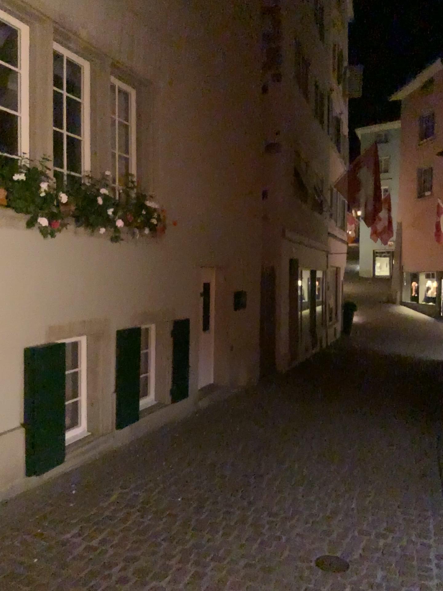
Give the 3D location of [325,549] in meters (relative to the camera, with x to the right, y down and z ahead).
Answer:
(0.66, 1.65, 3.14)

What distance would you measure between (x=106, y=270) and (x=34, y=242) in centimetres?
100

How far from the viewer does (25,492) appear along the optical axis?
12.5ft

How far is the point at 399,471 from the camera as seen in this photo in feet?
14.9

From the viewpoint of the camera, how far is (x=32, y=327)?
4023 mm

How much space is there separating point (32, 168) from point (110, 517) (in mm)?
2618

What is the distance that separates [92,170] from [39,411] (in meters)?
2.29

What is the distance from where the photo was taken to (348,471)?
450 centimetres

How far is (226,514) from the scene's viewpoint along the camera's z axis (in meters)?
3.55

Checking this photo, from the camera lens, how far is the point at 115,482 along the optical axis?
4.10 m

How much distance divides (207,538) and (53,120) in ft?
11.5

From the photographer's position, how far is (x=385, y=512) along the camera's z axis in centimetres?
370

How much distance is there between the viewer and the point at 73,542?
3.12m

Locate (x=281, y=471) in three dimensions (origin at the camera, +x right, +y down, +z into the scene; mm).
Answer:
(548, 1636, 4449)

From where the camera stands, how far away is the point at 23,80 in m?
3.86

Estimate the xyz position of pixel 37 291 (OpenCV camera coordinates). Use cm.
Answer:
(-150, 2, 403)
